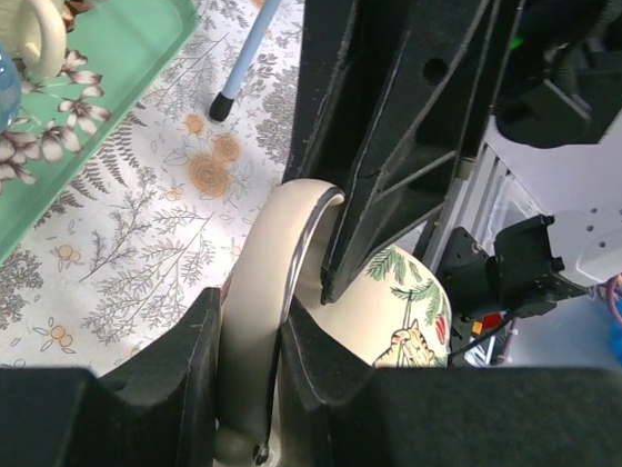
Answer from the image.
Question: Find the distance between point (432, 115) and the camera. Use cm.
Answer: 18.1

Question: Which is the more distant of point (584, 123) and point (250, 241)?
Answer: point (584, 123)

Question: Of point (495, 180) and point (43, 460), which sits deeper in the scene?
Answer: point (495, 180)

